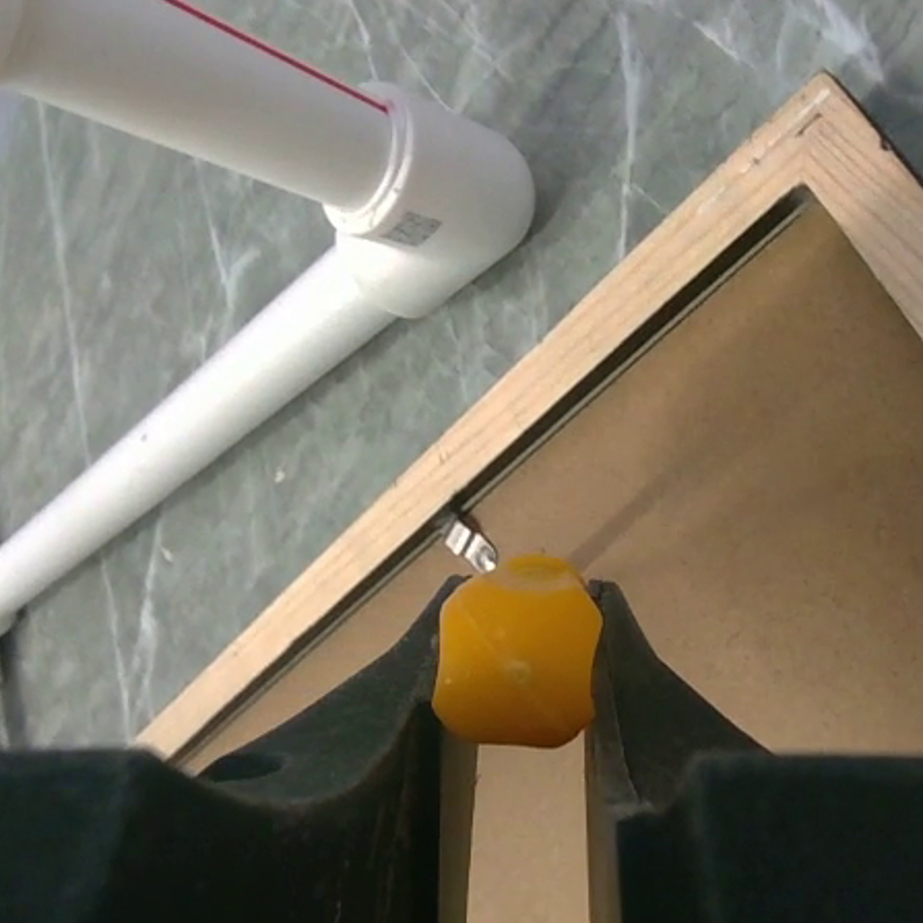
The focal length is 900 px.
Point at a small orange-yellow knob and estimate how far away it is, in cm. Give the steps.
Location: (521, 624)
Edge pixels: (439, 642), (593, 656)
Size in the image = √((593 − 439)² + (656 − 642)²) = 155 px
Physical size ≈ 1.7 cm
Depth = focal length × physical size / size in the image = 900 × 1.7 / 155 = 9.9 cm
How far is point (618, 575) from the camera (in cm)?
20.0
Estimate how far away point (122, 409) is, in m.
0.359
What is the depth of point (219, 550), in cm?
31.3
